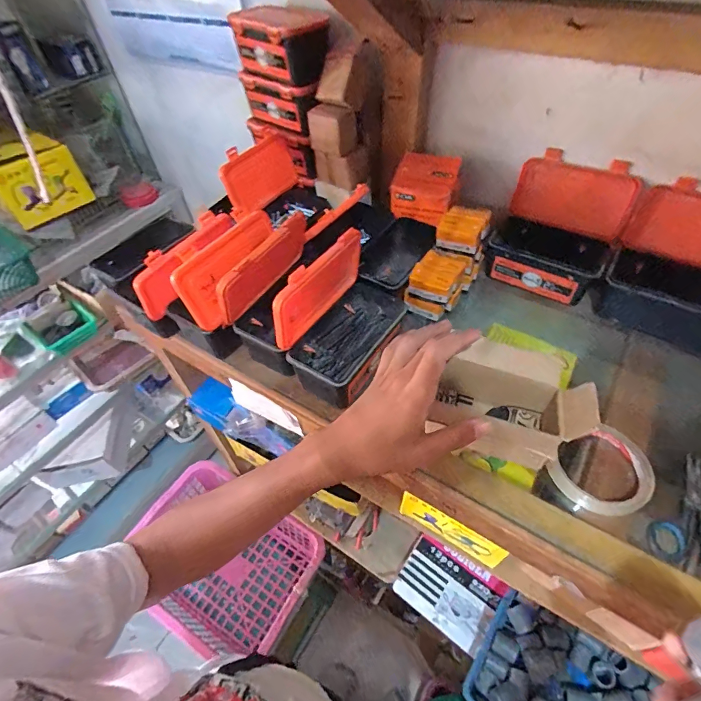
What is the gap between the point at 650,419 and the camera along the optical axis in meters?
0.481

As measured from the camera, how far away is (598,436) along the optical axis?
42.0 cm

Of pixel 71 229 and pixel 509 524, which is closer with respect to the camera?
pixel 509 524

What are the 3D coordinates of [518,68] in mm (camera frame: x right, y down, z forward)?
(200, -335, 477)

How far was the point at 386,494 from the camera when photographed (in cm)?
67.6

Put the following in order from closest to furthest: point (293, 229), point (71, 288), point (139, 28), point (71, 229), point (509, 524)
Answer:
point (509, 524), point (293, 229), point (139, 28), point (71, 229), point (71, 288)

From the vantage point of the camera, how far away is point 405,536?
0.841 m

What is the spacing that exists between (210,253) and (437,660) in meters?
1.300

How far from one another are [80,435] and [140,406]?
0.345 m

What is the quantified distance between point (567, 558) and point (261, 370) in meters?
0.376

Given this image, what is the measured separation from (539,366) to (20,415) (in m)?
1.271

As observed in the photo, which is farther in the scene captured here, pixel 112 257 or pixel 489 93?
pixel 112 257

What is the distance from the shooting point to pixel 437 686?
44.17 inches

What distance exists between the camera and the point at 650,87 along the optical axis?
0.432 metres

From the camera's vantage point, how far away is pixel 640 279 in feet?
1.639

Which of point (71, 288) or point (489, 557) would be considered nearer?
point (489, 557)

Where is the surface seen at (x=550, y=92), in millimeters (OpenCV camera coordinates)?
(241, -310, 482)

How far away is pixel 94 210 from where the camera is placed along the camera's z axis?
965mm

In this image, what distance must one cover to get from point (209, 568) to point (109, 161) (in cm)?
98.3

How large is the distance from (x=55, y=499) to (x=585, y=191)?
1.688 metres

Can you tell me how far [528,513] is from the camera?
1.244 feet

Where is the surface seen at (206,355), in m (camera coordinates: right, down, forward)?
(-0.189, 0.007, 0.526)

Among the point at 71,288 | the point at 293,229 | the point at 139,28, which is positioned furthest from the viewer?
the point at 71,288
